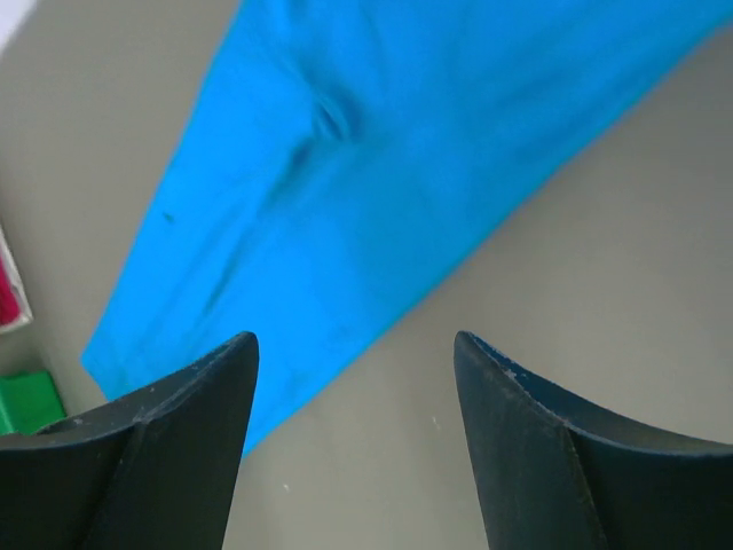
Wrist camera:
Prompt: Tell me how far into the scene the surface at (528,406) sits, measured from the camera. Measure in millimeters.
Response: 87

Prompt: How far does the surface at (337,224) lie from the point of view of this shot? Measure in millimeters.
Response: 289

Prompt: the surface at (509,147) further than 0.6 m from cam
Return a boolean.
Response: false

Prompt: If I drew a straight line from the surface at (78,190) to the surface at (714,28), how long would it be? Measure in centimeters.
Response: 52

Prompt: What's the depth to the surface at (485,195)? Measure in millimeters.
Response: 245

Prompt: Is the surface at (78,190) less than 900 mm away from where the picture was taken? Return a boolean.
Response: true

